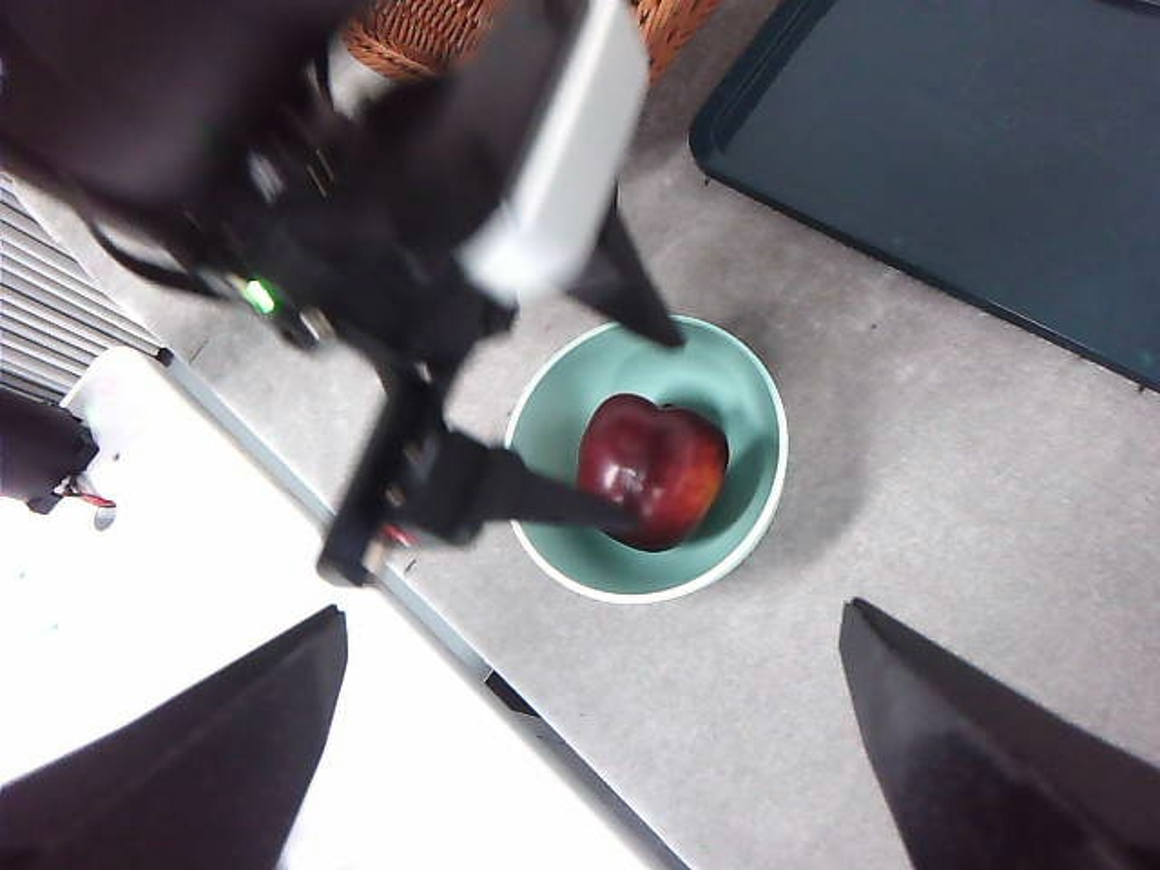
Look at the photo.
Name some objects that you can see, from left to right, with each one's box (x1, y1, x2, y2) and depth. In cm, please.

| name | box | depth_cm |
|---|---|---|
| mint green bowl | [506, 317, 788, 604] | 35.4 |
| dark red apple | [578, 393, 729, 551] | 31.4 |
| dark tray | [691, 0, 1160, 390] | 35.9 |

